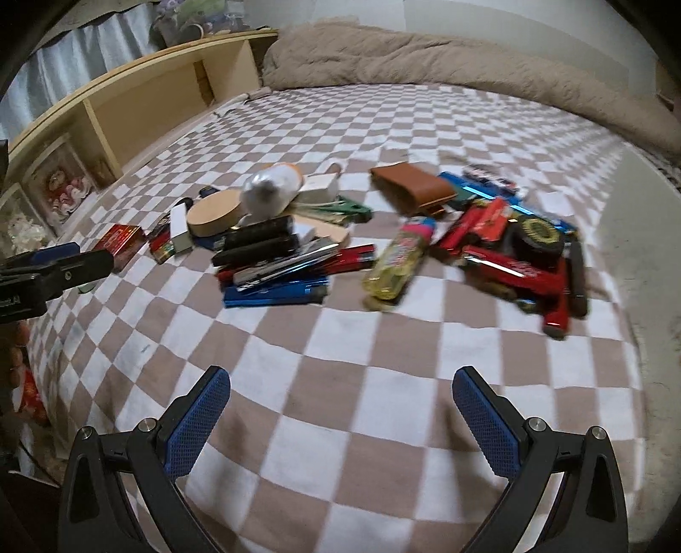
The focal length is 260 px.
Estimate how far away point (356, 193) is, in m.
0.261
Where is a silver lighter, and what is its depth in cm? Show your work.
Pixel: (320, 250)
Endpoints: (234, 284), (336, 243)
Apparent size = √((336 - 234)² + (284 - 243)²) = 110 px
Real size ≈ 7.9 cm
Depth = focal length · real size / apparent size = 260 · 7.9 / 110 = 18.7 cm
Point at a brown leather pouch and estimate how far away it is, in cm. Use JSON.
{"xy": [412, 191], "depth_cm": 20.1}
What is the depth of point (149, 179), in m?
0.392
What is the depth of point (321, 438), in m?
0.118
